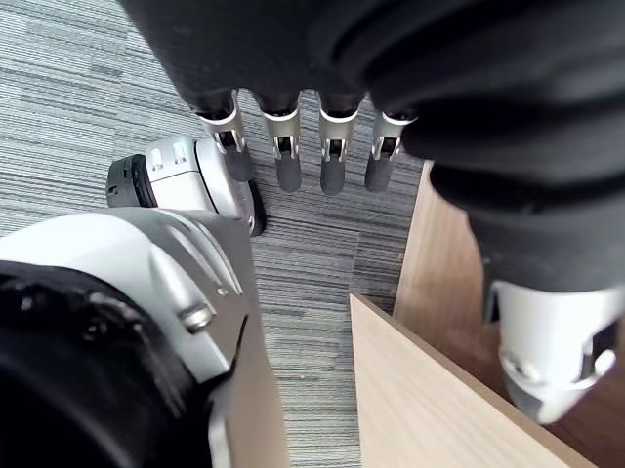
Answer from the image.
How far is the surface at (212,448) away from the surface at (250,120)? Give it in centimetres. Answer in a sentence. A straight line from the surface at (212,448) to the surface at (250,120) would be 55.5 centimetres long.
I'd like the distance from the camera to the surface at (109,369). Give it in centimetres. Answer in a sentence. In this image, the depth of the surface at (109,369) is roughly 7.1 centimetres.
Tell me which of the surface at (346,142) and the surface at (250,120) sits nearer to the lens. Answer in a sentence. Checking the surface at (346,142) against the surface at (250,120), the one with less depth is the surface at (346,142).
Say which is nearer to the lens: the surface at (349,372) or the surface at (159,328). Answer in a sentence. Of the two, the surface at (349,372) and the surface at (159,328), the one nearest the camera is the surface at (159,328).
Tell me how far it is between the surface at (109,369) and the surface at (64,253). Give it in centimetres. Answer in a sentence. Going straight from the surface at (109,369) to the surface at (64,253) covers 4.1 centimetres.
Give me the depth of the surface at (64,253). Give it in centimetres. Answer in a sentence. Relative to the camera, the surface at (64,253) sits at a depth of 8.8 centimetres.
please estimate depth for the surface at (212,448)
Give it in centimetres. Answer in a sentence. In camera coordinates, the surface at (212,448) has a depth of 7.7 centimetres.
